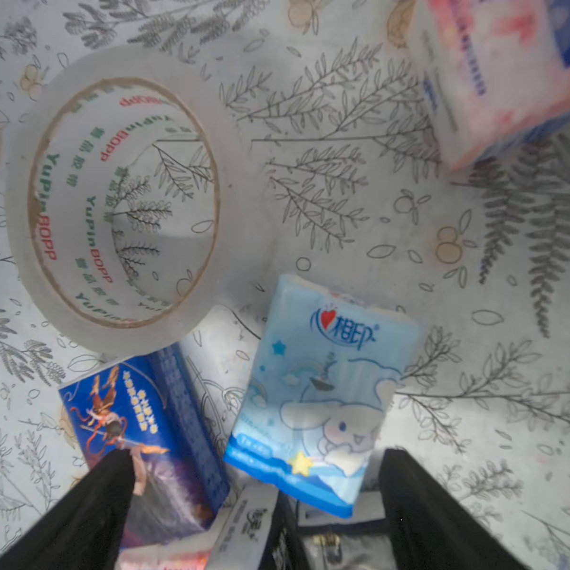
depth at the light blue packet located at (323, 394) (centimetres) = 11.0
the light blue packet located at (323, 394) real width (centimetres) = 4.7
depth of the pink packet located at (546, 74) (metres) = 0.088
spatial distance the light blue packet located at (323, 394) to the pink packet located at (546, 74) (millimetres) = 109
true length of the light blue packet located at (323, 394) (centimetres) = 7.1
